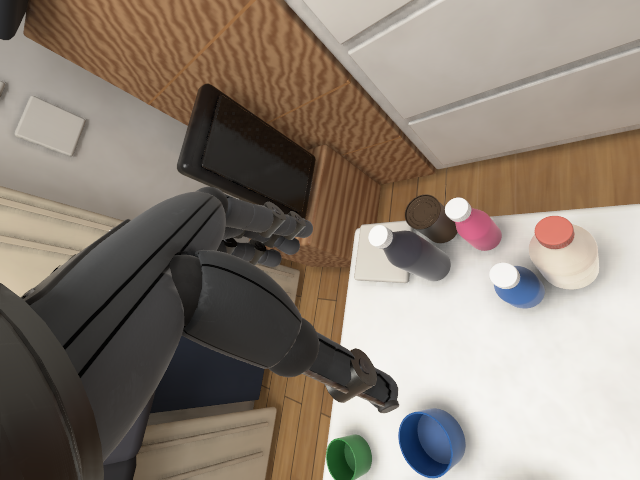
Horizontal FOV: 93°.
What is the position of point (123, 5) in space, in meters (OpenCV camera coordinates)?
(-0.538, -0.642, 0.828)

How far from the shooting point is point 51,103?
48.58 inches

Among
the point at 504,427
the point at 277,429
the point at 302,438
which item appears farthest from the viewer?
the point at 277,429

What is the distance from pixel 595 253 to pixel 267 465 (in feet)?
5.94

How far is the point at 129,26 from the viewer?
0.89 metres

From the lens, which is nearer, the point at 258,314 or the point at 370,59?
the point at 258,314

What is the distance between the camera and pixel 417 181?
60.20 inches

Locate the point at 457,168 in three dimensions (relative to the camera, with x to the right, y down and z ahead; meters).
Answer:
(0.639, -0.332, 1.405)

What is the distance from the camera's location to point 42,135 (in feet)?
3.92

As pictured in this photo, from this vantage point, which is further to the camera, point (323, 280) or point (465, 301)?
point (323, 280)

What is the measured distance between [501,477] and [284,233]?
1.807 feet

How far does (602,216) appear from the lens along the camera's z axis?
46.0cm

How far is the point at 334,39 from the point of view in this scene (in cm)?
85.3

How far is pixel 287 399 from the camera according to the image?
5.604ft

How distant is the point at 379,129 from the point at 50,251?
1.23 meters

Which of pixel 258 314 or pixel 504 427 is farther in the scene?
pixel 504 427

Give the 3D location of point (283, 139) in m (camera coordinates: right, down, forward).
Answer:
(-0.142, -0.390, 1.173)

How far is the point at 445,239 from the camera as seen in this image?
598 mm

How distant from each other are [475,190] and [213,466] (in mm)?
1698

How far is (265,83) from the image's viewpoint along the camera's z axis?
103.8 cm

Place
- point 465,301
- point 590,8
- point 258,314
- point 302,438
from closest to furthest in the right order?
point 258,314
point 465,301
point 590,8
point 302,438

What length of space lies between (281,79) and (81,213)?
841mm

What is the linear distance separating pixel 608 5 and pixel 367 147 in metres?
0.80
